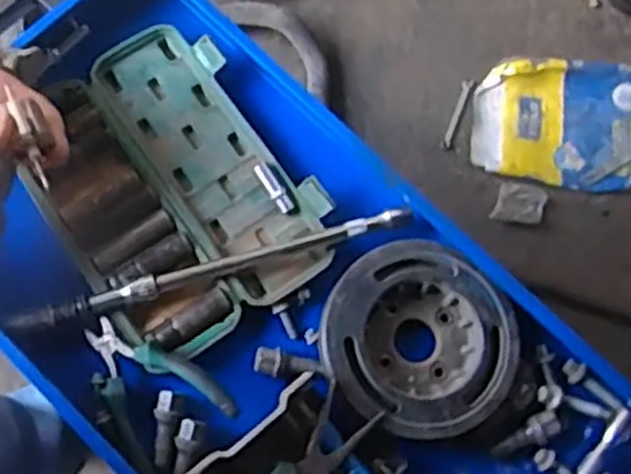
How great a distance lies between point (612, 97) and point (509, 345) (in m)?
0.900

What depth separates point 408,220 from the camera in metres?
0.716

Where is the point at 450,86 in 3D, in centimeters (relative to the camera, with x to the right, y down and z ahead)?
(24.1, -26.9, 145.2)

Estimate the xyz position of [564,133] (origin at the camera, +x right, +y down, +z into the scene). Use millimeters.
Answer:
(437, -181, 1426)

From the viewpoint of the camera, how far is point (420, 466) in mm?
686

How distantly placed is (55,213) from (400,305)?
1.025 ft

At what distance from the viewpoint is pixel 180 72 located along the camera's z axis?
765 mm

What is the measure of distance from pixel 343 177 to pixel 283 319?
0.459ft

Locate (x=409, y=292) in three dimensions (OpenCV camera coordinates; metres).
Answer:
(0.082, 0.049, 0.702)

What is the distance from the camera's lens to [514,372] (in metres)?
0.681

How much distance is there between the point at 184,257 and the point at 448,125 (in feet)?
2.736

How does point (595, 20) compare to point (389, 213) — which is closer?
point (389, 213)

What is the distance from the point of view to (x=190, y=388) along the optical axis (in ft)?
2.246

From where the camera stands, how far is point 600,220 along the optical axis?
138.6 centimetres

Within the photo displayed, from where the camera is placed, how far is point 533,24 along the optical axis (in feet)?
4.883

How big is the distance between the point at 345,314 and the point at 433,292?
84 mm

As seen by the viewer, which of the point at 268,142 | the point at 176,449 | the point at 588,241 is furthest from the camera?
the point at 588,241

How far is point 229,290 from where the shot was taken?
0.705m

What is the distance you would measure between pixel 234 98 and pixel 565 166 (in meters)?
0.830

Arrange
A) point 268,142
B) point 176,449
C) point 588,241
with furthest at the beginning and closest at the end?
point 588,241
point 268,142
point 176,449

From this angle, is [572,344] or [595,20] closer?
[572,344]

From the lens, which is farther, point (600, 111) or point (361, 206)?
point (600, 111)

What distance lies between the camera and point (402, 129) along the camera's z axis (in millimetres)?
1437
